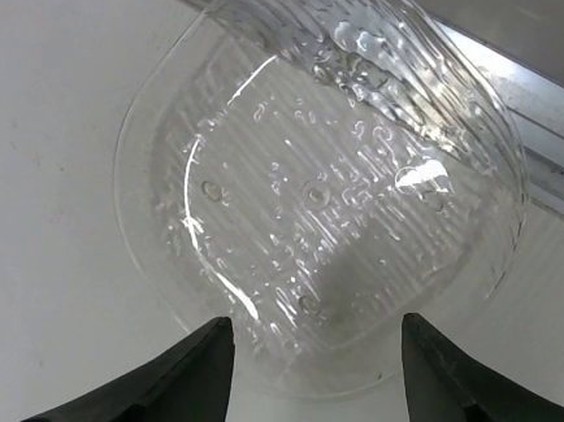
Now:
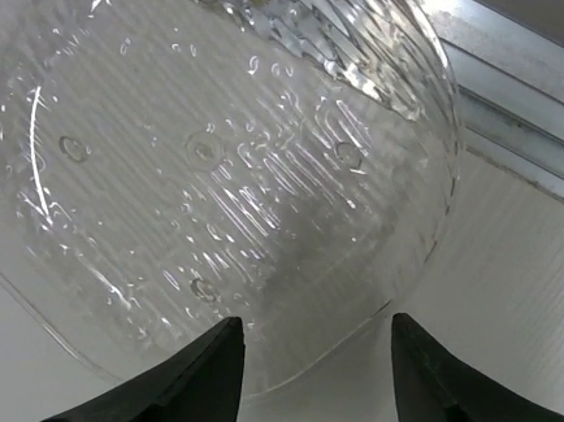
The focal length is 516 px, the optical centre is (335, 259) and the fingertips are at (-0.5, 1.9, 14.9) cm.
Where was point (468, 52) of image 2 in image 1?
[522, 114]
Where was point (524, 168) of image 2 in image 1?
out of view
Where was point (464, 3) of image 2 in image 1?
[518, 70]
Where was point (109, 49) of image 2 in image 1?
[245, 116]
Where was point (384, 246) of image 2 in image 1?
[459, 274]
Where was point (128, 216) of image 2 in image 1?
[250, 244]
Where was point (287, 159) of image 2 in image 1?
[383, 202]
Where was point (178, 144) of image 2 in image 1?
[295, 189]
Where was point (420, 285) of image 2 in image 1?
[488, 307]
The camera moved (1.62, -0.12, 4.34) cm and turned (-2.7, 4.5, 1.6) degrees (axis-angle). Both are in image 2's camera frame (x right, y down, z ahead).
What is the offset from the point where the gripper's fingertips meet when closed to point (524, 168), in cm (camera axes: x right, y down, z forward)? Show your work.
In image 1: out of view, so can't triangulate
Depth by eye ≈ 15.1 cm
Right of the camera = (x - centre x) · depth / focal length = (524 - 335) · 15.1 / 516 = 5.5 cm
Down from the camera = (y - centre y) · depth / focal length = (168 - 259) · 15.1 / 516 = -2.7 cm
From the fingertips = (right, down, depth) - fingertips = (5.5, -2.7, 15.1) - (-0.5, 1.9, 14.9) = (6.0, -4.6, 0.2) cm
Is that point where the fingertips would close? no
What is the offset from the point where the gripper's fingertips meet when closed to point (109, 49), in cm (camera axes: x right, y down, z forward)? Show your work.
In image 1: (245, 116)
Lens distortion: small
Without the rotation = (245, 116) rotated by (2.7, -4.5, -1.6) degrees = (196, 90)
Parallax in x = 196 - 109 = 87 px
Pixels from centre = 196 - 335 = -139 px
Depth = (focal length · move right - pixels from centre · move ahead) / parallax = (516 · 1.62 - (-139) · 4.34) / 87 = (835.92 - (-603.26)) / 87 = 1439.18 / 87 = 16.5 cm
Right of the camera = (x - centre x) · depth / focal length = (109 - 335) · 16.5 / 516 = -7.2 cm
Down from the camera = (y - centre y) · depth / focal length = (49 - 259) · 16.5 / 516 = -6.7 cm
From the fingertips = (right, down, depth) - fingertips = (-7.2, -6.7, 16.5) - (-0.5, 1.9, 14.9) = (-6.7, -8.6, 1.6) cm
Is that point where the fingertips would close? no
